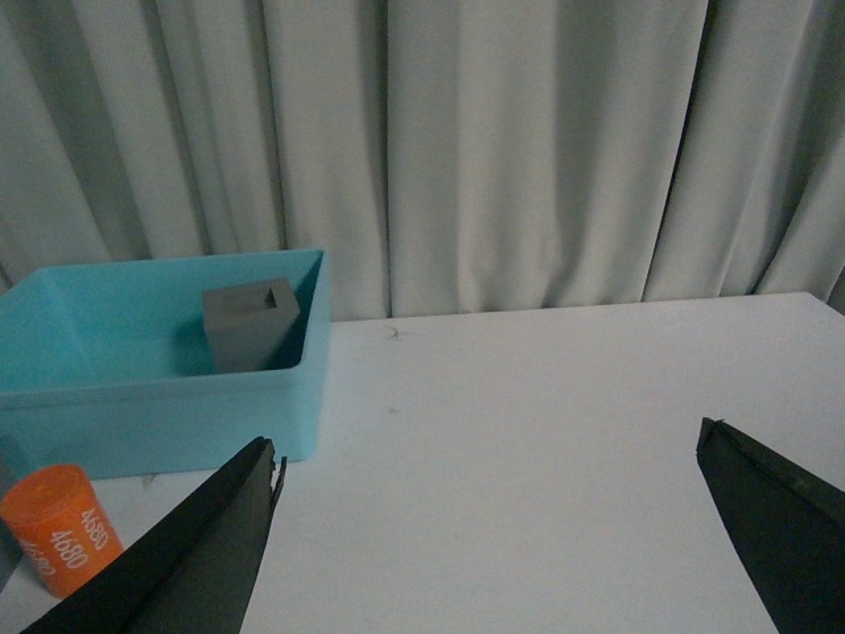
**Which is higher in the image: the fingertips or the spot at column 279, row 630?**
the fingertips

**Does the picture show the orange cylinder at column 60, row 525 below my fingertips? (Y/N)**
Y

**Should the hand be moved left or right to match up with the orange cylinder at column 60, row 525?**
left

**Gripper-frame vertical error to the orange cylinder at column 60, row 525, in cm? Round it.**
20 down

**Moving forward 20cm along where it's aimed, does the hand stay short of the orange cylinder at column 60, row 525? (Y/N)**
N

